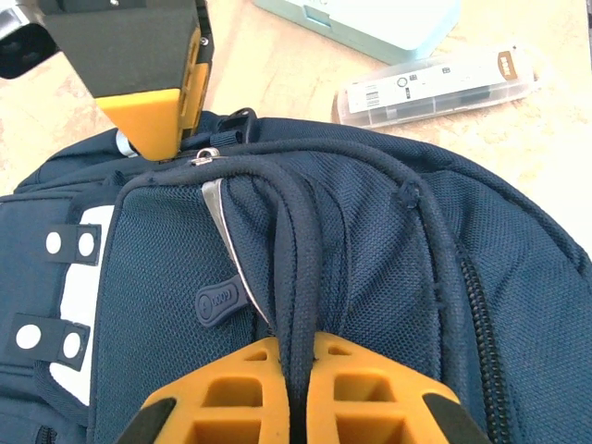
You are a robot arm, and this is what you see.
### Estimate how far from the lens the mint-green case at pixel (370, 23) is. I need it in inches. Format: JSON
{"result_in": 11.0}

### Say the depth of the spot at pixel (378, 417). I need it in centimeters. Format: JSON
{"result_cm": 5.8}

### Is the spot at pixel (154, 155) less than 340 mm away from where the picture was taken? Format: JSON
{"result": true}

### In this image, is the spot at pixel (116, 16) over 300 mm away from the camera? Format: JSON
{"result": false}

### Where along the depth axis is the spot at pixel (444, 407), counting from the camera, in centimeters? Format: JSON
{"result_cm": 5.8}

